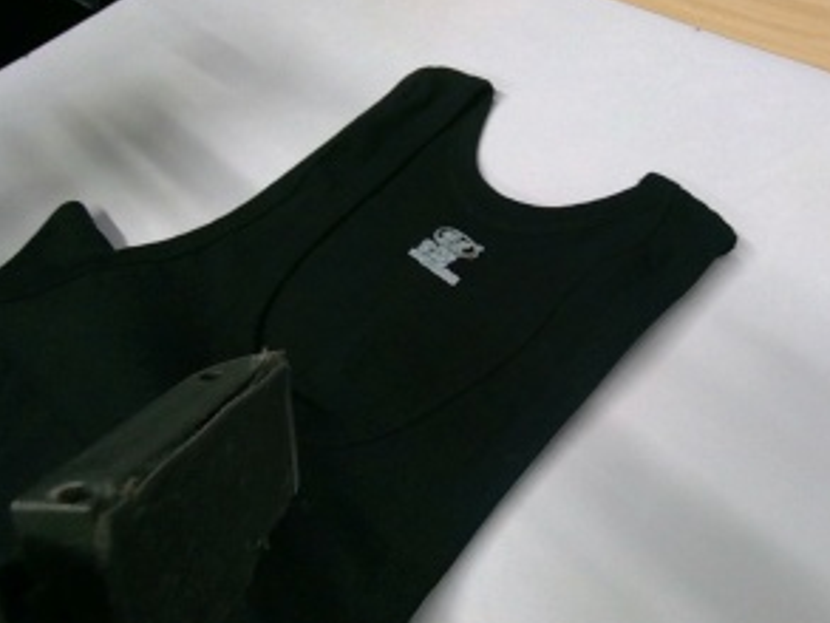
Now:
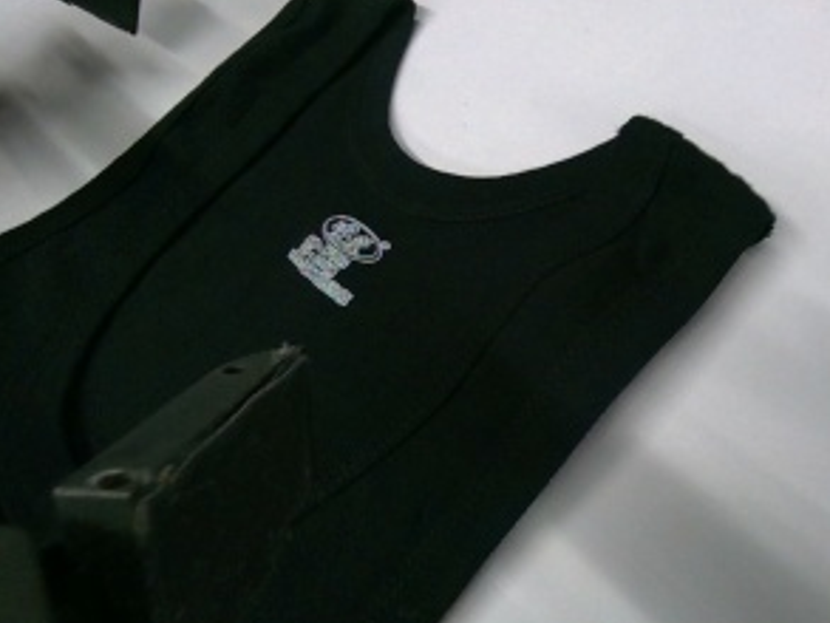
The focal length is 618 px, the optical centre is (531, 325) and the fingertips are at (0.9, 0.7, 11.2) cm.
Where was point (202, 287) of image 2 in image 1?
[348, 271]
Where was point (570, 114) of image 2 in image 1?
[605, 167]
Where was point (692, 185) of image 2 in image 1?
[686, 217]
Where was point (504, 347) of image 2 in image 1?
[561, 317]
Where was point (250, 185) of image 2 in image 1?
[378, 205]
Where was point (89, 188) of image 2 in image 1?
[254, 202]
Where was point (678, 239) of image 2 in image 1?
[676, 249]
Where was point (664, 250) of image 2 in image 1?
[666, 256]
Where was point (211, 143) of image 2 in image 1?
[346, 175]
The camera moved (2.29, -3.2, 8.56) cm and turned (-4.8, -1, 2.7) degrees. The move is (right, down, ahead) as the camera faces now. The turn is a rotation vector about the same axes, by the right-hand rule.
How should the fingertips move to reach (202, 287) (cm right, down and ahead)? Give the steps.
Match in image 1: (348, 271)
Lens distortion: small
Without the rotation = (348, 271) rotated by (4.8, 1, -2.7) degrees = (354, 227)
Disparity in x = 354 − 202 = 152 px
Pixels from centre = 354 − 531 = -177 px
Depth = (focal length × move right − pixels from centre × move ahead) ÷ disparity = (618 × 2.29 − (-177) × 8.56) ÷ 152 = (1415.22 − (-1515.12)) ÷ 152 = 2930.34 ÷ 152 = 19.3 cm
Right of the camera = (x − centre x) × depth ÷ focal length = (202 − 531) × 19.3 ÷ 618 = -10.3 cm
Down from the camera = (y − centre y) × depth ÷ focal length = (287 − 325) × 19.3 ÷ 618 = -1.2 cm
Offset = (right, down, depth) − fingertips = (-10.3, -1.2, 19.3) − (0.9, 0.7, 11.2) = (-11.2, -1.9, 8.1) cm
Between the fingers? no
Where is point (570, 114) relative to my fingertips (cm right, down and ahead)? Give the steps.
Match in image 1: (605, 167)
Lens distortion: small
Without the rotation = (605, 167) rotated by (4.8, 1, -2.7) degrees = (609, 106)
Disparity in x = 609 − 570 = 39 px
Pixels from centre = 609 − 531 = 78 px
Depth = (focal length × move right − pixels from centre × move ahead) ÷ disparity = (618 × 2.29 − 78 × 8.56) ÷ 39 = (1415.22 − 667.68) ÷ 39 = 747.54 ÷ 39 = 19.2 cm
Right of the camera = (x − centre x) × depth ÷ focal length = (570 − 531) × 19.2 ÷ 618 = 1.2 cm
Down from the camera = (y − centre y) × depth ÷ focal length = (114 − 325) × 19.2 ÷ 618 = -6.6 cm
Offset = (right, down, depth) − fingertips = (1.2, -6.6, 19.2) − (0.9, 0.7, 11.2) = (0.3, -7.3, 8.0) cm
Between the fingers? no
